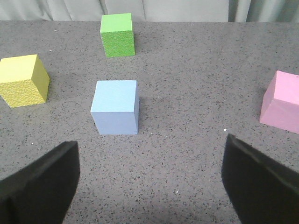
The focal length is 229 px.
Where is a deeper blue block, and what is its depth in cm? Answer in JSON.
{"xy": [115, 106], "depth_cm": 31.6}
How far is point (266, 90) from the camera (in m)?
0.373
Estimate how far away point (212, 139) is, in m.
0.346
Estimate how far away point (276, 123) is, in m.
0.345
